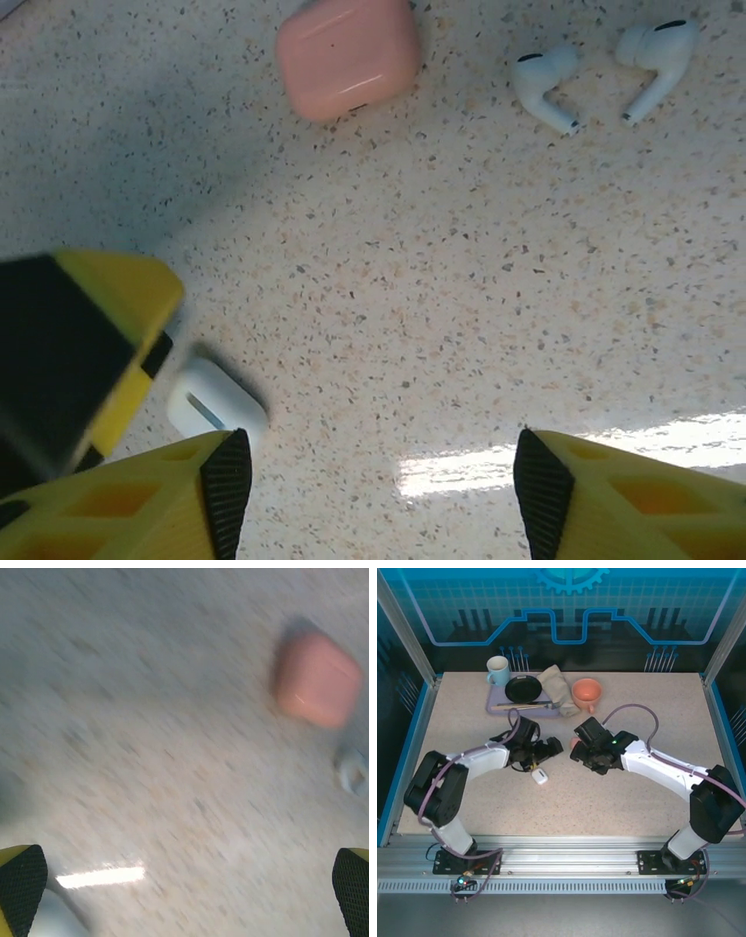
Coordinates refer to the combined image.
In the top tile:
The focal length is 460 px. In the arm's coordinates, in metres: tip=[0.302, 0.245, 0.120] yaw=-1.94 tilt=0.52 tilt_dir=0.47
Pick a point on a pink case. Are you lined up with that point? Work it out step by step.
Pink case: at (347, 53)
Spot straight below the gripper: (481, 336)
Offset right in the image ~ -0.048 m
Offset up in the image ~ 0.114 m
Image right, in the arm's axes = (cos(yaw), sin(yaw)) = (cos(-1.94), sin(-1.94)) = (-0.361, -0.933)
Image up, in the arm's axes = (-sin(yaw), cos(yaw)) = (0.933, -0.361)
Move = offset right * image right + offset up * image up = -0.048 * (-0.361, -0.933) + 0.114 * (0.933, -0.361) = (0.124, 0.004) m
Goal = tip + move = (0.302, 0.245) + (0.124, 0.004) = (0.426, 0.249) m
Length of the move = sqrt(0.124**2 + 0.004**2) = 0.124 m
Lined up (within 0.02 m)? 0.124 >= 0.02, so no
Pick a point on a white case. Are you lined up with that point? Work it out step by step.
White case: at (215, 408)
Spot straight below the gripper: (481, 336)
Offset right in the image ~ -0.141 m
Offset up in the image ~ -0.049 m
Image right, in the arm's axes = (cos(yaw), sin(yaw)) = (cos(-1.94), sin(-1.94)) = (-0.361, -0.933)
Image up, in the arm's axes = (-sin(yaw), cos(yaw)) = (0.933, -0.361)
Move = offset right * image right + offset up * image up = -0.141 * (-0.361, -0.933) + (-0.049) * (0.933, -0.361) = (0.005, 0.149) m
Goal = tip + move = (0.302, 0.245) + (0.005, 0.149) = (0.307, 0.394) m
Length of the move = sqrt(0.005**2 + 0.149**2) = 0.149 m
Lined up (within 0.02 m)? 0.149 >= 0.02, so no
